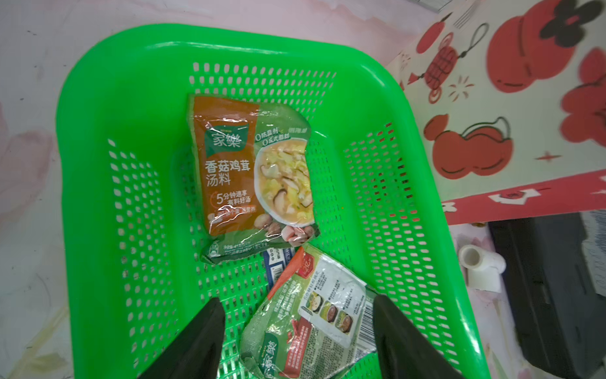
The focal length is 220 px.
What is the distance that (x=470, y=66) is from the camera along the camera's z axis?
18.8cm

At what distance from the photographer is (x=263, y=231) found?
21.4cm

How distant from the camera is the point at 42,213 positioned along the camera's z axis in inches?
6.65

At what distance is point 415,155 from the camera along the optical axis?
212 millimetres

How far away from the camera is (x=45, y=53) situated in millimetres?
187

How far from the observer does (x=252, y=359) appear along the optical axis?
20.0 centimetres

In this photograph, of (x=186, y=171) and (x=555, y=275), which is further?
(x=555, y=275)

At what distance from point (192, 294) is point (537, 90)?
0.302 meters

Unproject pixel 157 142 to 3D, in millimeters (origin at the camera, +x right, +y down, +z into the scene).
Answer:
(-122, -37, 180)

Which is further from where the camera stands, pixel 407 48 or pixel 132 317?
pixel 407 48

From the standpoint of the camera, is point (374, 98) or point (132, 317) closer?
point (132, 317)

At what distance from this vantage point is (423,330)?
225 millimetres

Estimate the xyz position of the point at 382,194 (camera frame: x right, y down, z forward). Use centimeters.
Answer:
(8.7, 0.5, 24.3)

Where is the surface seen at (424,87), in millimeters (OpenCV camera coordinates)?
(129, -101, 232)

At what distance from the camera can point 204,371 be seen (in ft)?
0.258

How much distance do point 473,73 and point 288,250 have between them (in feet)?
0.746

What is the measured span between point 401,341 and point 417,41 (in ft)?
1.025

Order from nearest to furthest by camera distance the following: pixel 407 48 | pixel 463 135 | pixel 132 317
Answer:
pixel 132 317 < pixel 463 135 < pixel 407 48

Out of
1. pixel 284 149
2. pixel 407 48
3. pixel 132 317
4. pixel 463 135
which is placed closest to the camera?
pixel 132 317

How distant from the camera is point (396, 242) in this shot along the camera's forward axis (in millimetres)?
238

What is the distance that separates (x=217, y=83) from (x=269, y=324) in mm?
211

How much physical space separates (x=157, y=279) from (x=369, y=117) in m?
0.233

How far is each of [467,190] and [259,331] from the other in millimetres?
224
